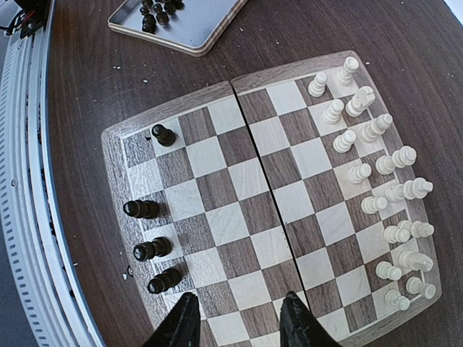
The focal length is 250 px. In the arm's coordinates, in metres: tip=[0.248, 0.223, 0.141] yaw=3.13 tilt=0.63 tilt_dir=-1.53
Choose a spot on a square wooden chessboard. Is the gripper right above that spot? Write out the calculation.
Square wooden chessboard: pixel (262, 220)
Where the gripper would land: (244, 264)
Gap right in the picture ≈ 0.017 m
Gap up in the picture ≈ 0.037 m
Picture right, in the arm's axes = (cos(yaw), sin(yaw)) = (cos(3.13), sin(3.13)) = (-1.000, 0.012)
Picture up, in the arm's axes = (-sin(yaw), cos(yaw)) = (-0.012, -1.000)
Move = gap right × picture right + gap up × picture up = 0.017 × (-1.000, 0.012) + 0.037 × (-0.012, -1.000) = (-0.017, -0.037) m
New position = tip + move = (0.248, 0.223) + (-0.017, -0.037) = (0.231, 0.186) m
Distance to move = √((-0.017)² + (-0.037)²) = 0.041 m
Lined up (within 0.02 m)? 0.041 ≥ 0.02, so no
